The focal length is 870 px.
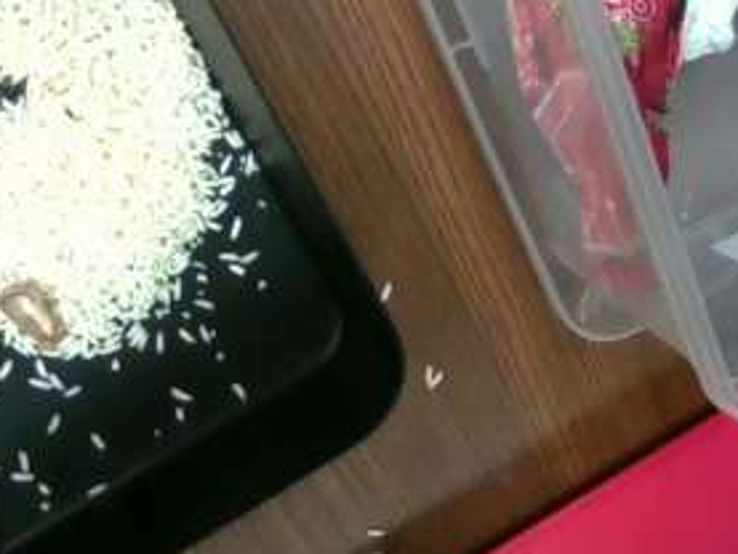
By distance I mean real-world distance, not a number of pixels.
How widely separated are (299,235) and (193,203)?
3.4 cm

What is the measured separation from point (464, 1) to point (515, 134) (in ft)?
0.15

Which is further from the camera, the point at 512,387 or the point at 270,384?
the point at 512,387

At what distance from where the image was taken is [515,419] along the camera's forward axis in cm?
31.5

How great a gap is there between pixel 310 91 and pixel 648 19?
0.10 m

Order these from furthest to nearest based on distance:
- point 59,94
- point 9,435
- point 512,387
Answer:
point 512,387, point 9,435, point 59,94

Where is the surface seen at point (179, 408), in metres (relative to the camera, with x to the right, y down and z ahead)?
(-0.059, 0.041, 0.280)

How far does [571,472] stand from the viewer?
1.075 ft

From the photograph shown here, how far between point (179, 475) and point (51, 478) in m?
0.04

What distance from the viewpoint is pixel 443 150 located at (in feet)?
0.92

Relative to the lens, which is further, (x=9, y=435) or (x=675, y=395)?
(x=675, y=395)

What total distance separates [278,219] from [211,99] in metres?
0.04

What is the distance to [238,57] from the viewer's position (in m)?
0.25

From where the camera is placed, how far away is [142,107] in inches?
9.88

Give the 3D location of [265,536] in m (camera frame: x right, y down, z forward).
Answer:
(-0.035, 0.087, 0.303)

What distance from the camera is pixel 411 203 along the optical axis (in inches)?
11.13

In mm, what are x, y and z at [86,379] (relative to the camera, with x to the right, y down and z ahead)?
(-85, 31, 270)

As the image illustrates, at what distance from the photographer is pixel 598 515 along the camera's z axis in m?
0.33

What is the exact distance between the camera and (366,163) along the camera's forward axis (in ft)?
0.90

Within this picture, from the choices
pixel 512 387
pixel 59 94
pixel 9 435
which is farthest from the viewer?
pixel 512 387

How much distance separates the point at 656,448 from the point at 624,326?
58mm

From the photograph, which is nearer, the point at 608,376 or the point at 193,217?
the point at 193,217

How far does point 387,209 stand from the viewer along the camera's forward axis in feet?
0.92
